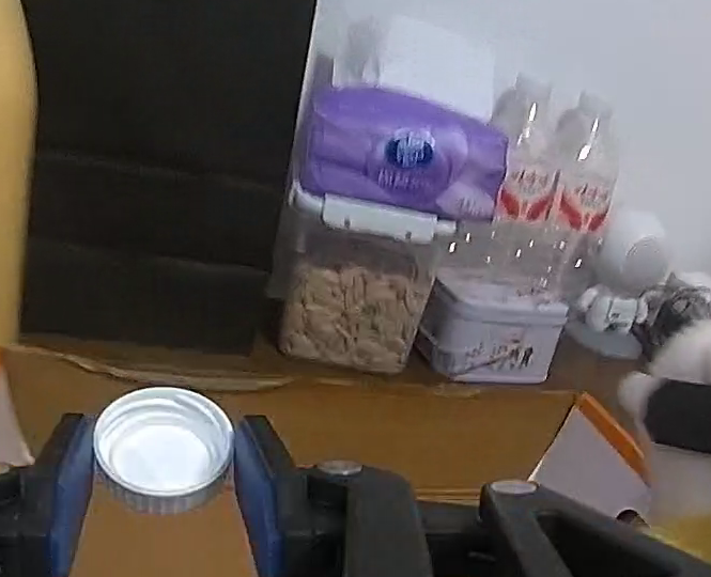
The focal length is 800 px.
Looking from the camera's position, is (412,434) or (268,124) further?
(268,124)

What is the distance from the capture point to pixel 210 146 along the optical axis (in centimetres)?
51.3

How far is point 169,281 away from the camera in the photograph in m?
0.536

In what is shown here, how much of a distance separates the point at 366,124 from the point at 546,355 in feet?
0.802

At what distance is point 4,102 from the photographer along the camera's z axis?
0.363 metres

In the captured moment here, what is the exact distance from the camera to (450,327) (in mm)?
599

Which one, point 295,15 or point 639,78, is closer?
point 295,15

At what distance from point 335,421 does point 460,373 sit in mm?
211

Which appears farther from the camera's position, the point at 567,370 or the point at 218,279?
the point at 567,370

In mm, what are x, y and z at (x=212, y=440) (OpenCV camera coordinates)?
(-26, 28, 143)

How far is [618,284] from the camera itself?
72.6 centimetres

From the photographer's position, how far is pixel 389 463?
0.434m

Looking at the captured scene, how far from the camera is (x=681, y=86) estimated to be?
2.388ft

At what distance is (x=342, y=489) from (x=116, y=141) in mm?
436

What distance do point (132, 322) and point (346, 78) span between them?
23.7 centimetres

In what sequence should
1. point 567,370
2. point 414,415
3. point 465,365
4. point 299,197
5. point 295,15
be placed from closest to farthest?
point 414,415 → point 295,15 → point 299,197 → point 465,365 → point 567,370

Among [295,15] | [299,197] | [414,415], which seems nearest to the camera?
[414,415]

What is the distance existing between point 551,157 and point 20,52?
463 millimetres

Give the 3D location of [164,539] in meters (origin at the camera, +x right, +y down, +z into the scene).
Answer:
(-0.086, 0.120, 0.358)

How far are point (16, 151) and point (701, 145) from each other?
0.660 metres

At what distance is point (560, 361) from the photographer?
0.684m

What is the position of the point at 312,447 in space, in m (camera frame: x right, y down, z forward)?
(-0.021, 0.083, 0.416)

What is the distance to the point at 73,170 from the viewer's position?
0.496m
